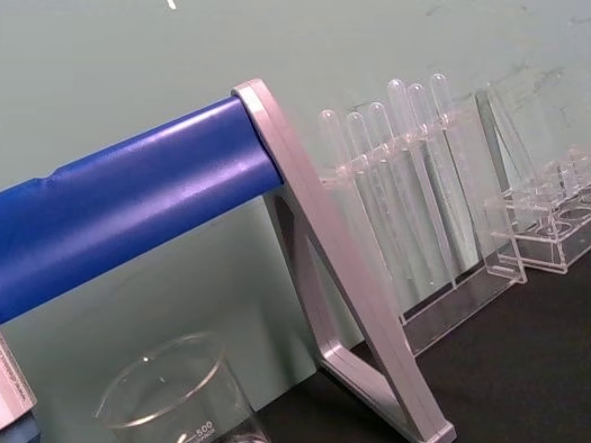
> Estimate depth: the spot at x=329, y=10. (Unit: cm) No need to be exact.
about 48 cm
> the depth at the spot at x=206, y=91? (Unit: cm) No need to be exact.
about 44 cm
> Camera distance of the spot at x=284, y=178? (Unit: cm) No need to be exact.
about 31 cm
